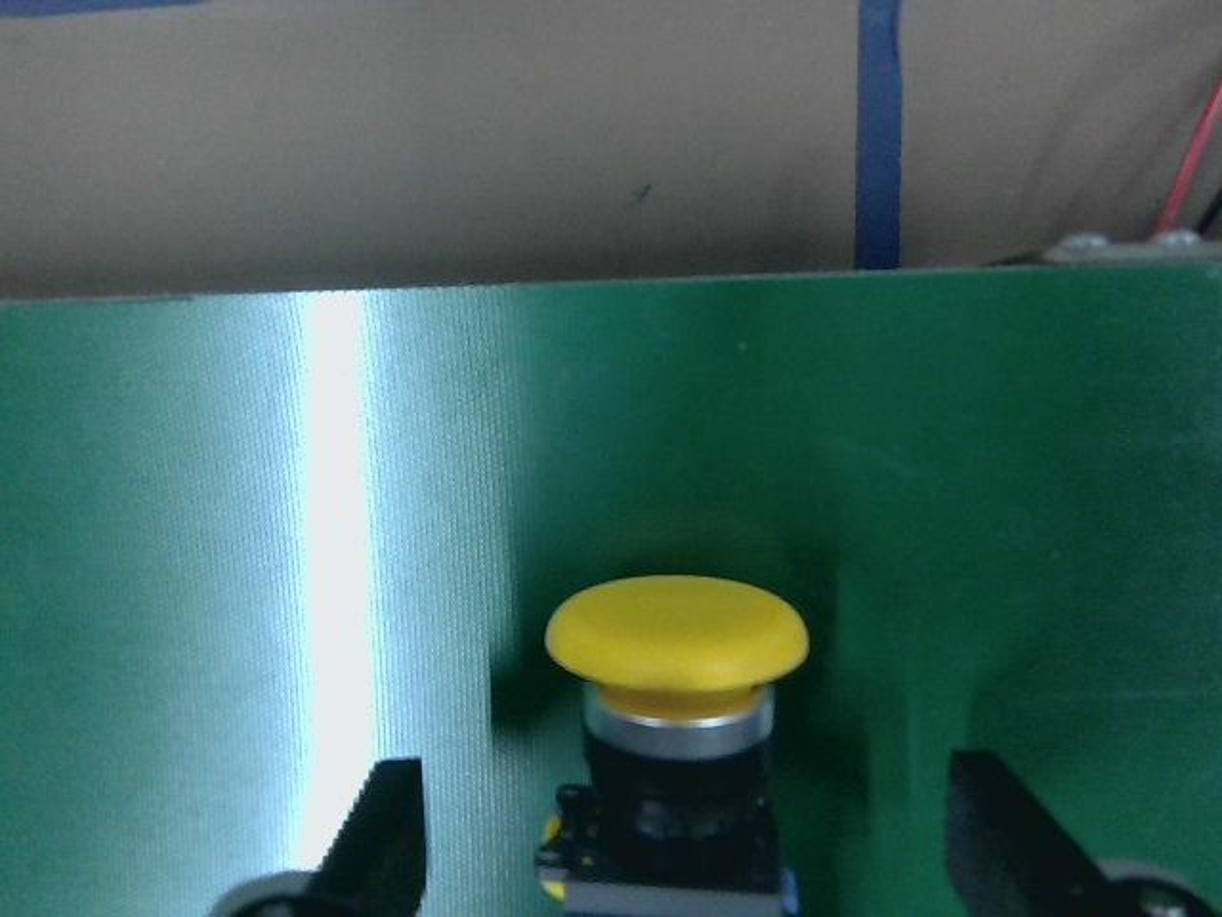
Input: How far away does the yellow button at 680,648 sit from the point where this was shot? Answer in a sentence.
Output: The z-distance from the camera to the yellow button at 680,648 is 13.1 centimeters.
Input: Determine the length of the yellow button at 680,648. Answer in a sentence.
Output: A ruler laid along the yellow button at 680,648 would read about 4.1 centimeters.
